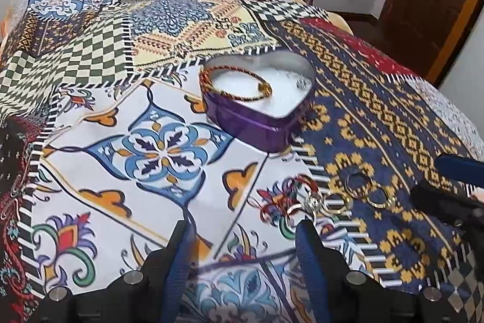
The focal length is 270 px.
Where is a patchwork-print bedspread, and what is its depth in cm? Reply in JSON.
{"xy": [99, 148], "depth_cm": 17.0}
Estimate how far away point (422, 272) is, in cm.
13.9
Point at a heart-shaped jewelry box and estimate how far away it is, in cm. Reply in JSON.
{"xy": [265, 122], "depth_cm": 18.5}
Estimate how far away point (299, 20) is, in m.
0.396
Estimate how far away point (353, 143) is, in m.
0.208
